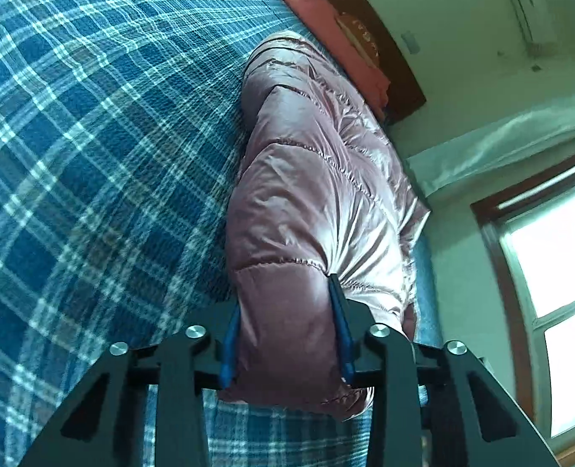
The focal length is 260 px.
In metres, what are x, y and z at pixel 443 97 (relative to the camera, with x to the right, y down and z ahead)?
(1.255, -1.076, 1.603)

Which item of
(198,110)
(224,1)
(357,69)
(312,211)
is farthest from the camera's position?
(357,69)

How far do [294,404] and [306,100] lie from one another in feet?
0.605

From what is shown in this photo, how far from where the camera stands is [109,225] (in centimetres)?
10.9

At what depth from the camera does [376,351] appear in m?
0.074

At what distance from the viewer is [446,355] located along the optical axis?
65mm

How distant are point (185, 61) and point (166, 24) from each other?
0.063 metres

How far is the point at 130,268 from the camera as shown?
0.113 m

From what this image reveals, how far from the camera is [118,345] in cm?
6.8

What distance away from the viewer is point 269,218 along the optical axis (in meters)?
0.116

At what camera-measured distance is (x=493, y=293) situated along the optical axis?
0.741 metres

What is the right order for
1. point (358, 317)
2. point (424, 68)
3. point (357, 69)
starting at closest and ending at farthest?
point (358, 317), point (357, 69), point (424, 68)

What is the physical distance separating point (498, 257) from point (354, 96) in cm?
99.2

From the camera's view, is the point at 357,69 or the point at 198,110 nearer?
the point at 198,110

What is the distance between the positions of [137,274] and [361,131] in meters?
0.206

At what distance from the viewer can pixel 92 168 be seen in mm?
107

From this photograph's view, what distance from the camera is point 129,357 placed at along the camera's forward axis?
64 millimetres

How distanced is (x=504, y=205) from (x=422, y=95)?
49.77 inches

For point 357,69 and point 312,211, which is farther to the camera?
point 357,69

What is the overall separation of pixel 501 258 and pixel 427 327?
1.649 ft

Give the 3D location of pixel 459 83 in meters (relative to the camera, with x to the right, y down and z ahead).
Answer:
(1.426, -1.209, 1.523)

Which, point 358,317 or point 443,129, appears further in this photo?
point 443,129

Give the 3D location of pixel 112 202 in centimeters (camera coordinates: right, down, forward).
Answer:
(-9.2, -1.5, 11.3)
